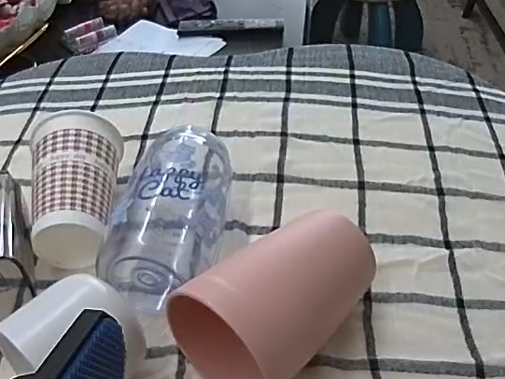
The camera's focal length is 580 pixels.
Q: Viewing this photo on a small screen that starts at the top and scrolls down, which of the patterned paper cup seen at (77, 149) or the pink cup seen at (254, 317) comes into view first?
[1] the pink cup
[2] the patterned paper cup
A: 2
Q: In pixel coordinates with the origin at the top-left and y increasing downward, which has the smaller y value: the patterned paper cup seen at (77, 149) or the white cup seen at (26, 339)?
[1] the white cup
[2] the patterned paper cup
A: 2
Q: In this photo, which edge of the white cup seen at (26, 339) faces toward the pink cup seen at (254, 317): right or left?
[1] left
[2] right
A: 2
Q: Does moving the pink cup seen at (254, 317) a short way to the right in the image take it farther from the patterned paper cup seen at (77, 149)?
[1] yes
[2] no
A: 1
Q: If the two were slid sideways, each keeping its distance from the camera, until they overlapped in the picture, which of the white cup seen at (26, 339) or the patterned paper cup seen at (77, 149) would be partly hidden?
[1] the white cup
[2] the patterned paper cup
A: 2
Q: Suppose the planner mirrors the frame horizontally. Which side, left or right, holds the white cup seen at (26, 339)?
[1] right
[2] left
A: 1
